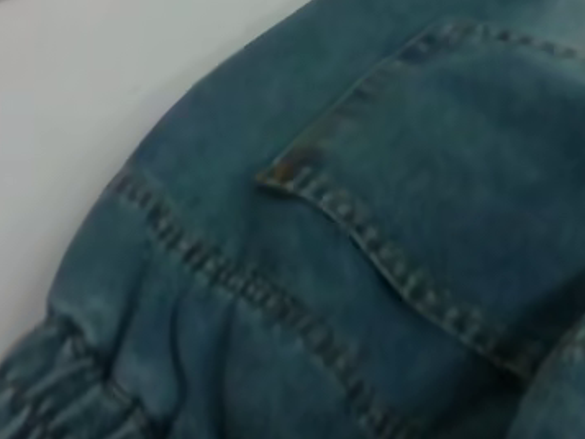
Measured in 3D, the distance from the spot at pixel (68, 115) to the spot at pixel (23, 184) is 3.2cm.
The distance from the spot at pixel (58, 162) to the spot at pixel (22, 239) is 3.2cm.
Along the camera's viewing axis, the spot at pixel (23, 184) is 32.3cm out.
